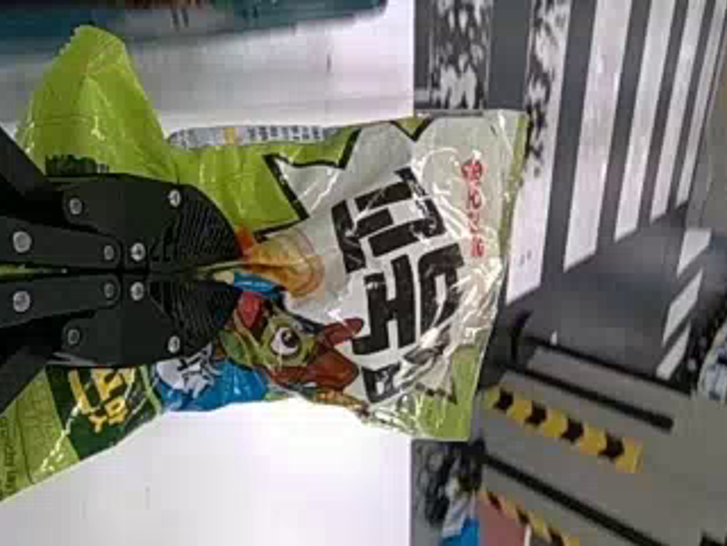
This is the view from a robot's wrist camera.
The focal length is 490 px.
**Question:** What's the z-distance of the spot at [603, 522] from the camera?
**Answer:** ~148 cm

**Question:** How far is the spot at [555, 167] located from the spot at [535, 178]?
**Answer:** ~24 cm

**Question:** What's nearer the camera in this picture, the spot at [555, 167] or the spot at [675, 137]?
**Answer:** the spot at [555, 167]

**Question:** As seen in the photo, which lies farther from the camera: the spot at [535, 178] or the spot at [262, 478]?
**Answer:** the spot at [535, 178]

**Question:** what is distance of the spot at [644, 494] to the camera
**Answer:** ~217 cm

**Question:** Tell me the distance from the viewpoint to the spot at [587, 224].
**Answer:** ~320 cm

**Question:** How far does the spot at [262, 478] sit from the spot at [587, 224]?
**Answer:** ~313 cm

